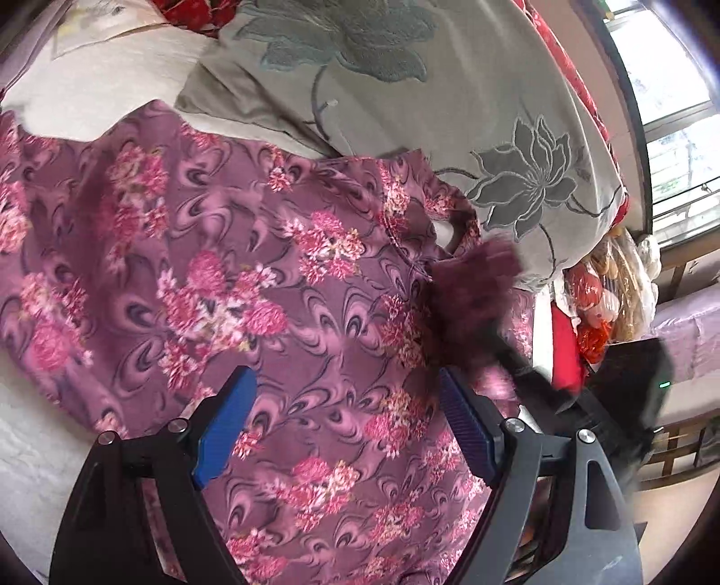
**Please tell me the depth of the point at (305, 131) as seen from the camera.**
Looks like 196 mm.

**Distance of the point at (445, 113) from camera < 400 mm? True or false?**
true

**Estimate the camera's range to the point at (427, 189).**
252 mm from the camera.

**Checking: how far is the point at (192, 431) from my camera right now?**
Around 69 mm.

**What's the z-distance of the point at (299, 133) from the camera?**
Around 198 mm.

**I need to know: is the point at (502, 183) over 100 mm from the camera? True or false?**
true

